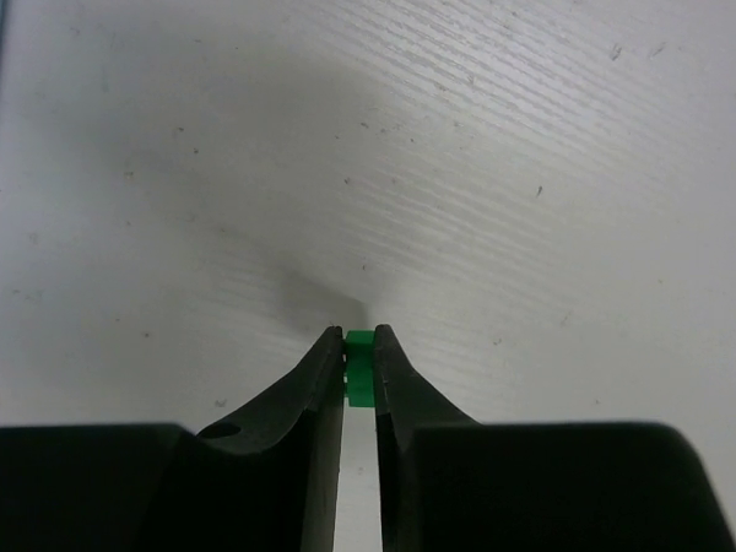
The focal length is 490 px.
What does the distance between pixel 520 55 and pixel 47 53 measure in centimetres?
13.0

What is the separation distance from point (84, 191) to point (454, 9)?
0.119 metres

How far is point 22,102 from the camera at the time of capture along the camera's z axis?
0.134 m

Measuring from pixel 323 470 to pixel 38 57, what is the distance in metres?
0.131

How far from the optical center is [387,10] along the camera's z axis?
5.14 inches

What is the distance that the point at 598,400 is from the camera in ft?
0.594

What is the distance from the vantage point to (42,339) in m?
0.161

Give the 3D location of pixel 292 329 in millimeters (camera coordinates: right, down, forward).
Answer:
(-25, 18, 164)

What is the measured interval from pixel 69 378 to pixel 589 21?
0.653 ft

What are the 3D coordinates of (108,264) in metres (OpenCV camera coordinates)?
(-0.081, -0.004, 0.152)

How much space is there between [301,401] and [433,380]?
94mm

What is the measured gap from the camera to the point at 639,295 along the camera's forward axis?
0.166 meters

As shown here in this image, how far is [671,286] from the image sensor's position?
0.165 m

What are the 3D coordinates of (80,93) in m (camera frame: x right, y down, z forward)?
(-0.080, -0.051, 0.134)

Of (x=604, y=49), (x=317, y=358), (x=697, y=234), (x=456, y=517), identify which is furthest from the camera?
(x=697, y=234)

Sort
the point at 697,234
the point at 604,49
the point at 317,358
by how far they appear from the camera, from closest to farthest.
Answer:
the point at 317,358, the point at 604,49, the point at 697,234

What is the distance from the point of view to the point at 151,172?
0.143 meters

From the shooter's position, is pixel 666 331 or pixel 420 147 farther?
pixel 666 331

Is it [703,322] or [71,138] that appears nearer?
[71,138]

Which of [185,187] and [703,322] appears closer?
[185,187]

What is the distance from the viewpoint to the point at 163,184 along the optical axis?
0.474 ft

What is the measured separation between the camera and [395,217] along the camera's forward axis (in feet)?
0.498

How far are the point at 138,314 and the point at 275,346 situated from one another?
4.6 cm
